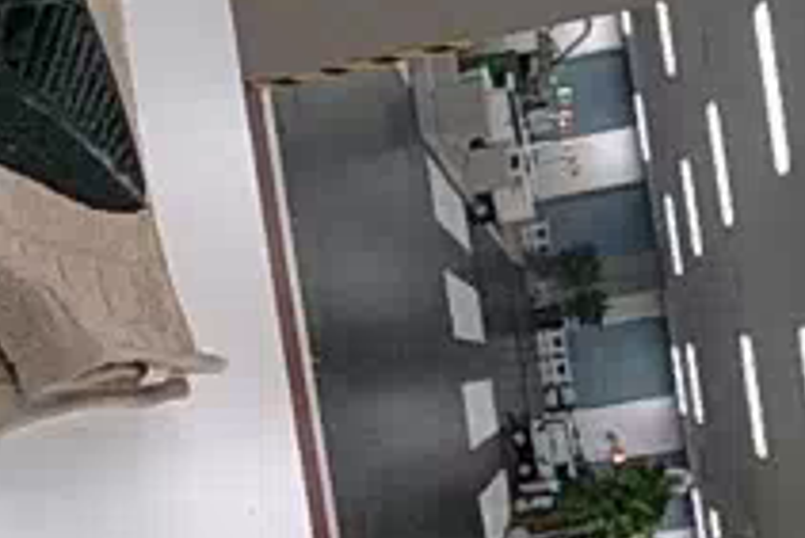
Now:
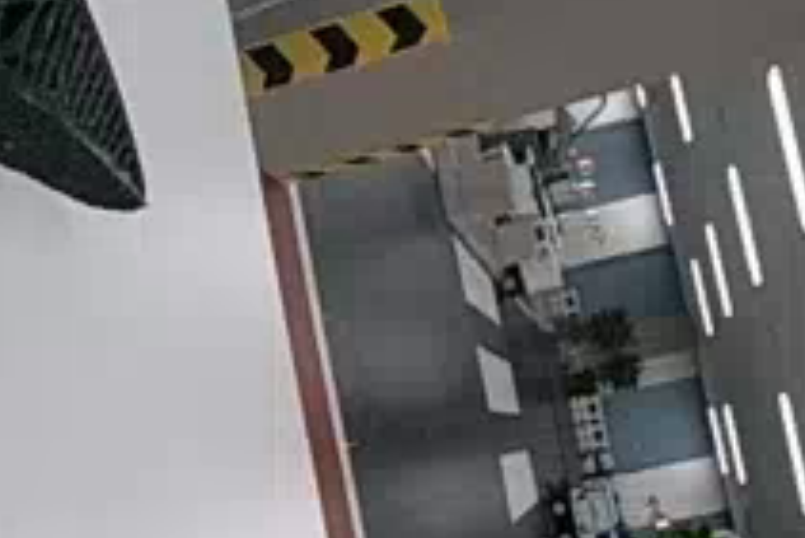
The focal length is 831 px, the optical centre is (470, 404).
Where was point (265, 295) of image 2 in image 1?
[243, 181]
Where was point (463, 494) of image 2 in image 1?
[424, 419]
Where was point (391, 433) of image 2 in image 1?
[355, 354]
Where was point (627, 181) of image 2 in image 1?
[606, 114]
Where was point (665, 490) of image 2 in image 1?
[625, 426]
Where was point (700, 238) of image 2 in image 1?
[675, 175]
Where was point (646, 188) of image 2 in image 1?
[625, 122]
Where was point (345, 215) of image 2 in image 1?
[319, 130]
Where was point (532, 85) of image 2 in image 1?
[514, 3]
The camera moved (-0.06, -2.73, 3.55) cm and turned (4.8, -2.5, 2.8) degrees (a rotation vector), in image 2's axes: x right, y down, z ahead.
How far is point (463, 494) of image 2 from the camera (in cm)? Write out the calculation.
Match in image 1: (424, 419)
Lens distortion: small
Without the rotation = (424, 419) rotated by (-4.8, 2.5, -2.8) degrees = (463, 490)
Disparity in y = 490 − 494 = -4 px, too small to triangulate
Depth ≈ 524.5 cm
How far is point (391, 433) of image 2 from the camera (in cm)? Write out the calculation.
Match in image 1: (355, 354)
Lens distortion: small
Without the rotation = (355, 354) rotated by (-4.8, 2.5, -2.8) degrees = (391, 428)
Disparity in y = 428 − 433 = -5 px, too small to triangulate
Depth ≈ 403.5 cm
